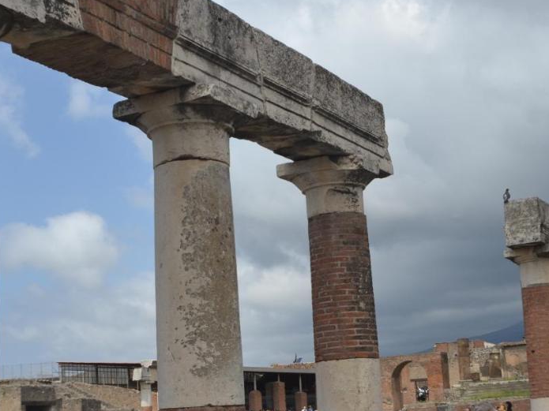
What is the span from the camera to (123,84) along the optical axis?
8.08 metres

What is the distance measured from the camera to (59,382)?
4676 centimetres

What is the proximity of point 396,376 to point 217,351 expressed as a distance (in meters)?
44.7

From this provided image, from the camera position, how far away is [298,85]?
32.5ft

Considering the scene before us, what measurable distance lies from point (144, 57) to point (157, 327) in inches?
93.9

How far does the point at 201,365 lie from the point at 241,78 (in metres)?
2.77

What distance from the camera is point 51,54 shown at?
7.43 meters

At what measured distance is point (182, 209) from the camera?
825 cm

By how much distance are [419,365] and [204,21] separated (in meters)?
45.4

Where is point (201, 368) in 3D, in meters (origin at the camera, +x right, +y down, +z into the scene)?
(-0.62, 1.40, 8.01)

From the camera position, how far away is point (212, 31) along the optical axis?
848 cm

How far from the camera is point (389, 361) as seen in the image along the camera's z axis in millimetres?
51046

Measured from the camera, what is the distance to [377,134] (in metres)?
11.7

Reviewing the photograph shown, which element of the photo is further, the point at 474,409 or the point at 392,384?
the point at 392,384

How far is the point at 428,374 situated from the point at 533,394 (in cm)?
3243

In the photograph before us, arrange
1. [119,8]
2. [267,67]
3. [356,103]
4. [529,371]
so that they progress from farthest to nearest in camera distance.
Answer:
[529,371]
[356,103]
[267,67]
[119,8]

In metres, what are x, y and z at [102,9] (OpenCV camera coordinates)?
(-1.36, -1.54, 7.27)

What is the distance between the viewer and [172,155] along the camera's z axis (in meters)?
8.40

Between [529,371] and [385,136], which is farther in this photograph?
[529,371]

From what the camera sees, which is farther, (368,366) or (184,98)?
(368,366)

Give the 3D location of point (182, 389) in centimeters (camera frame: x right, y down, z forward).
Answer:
(-79, 158, 800)

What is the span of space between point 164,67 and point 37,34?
1.26 meters

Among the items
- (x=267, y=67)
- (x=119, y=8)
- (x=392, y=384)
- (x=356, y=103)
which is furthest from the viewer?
(x=392, y=384)
